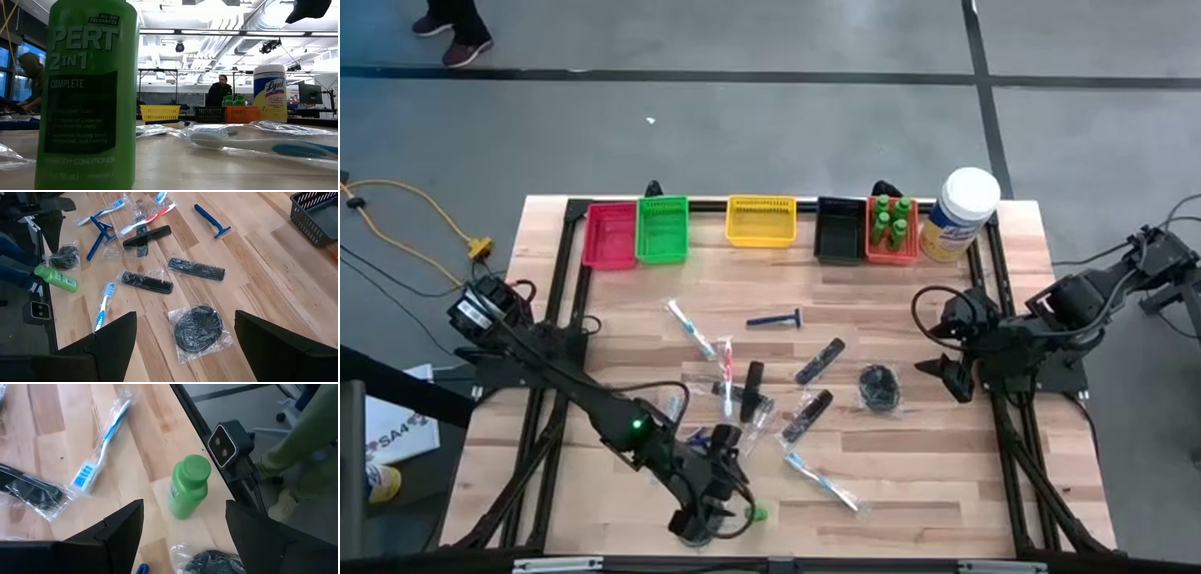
Fingertips to the bagged black comb located at x=29, y=489, what's the distance?

~0.201 metres

am I lined up on the blue wrapped toothbrush located at x=100, y=442 to within 0.05 metres

no

Work out how far the gripper fingertips are from the green pert shampoo bottle located at x=188, y=487.

~0.027 metres

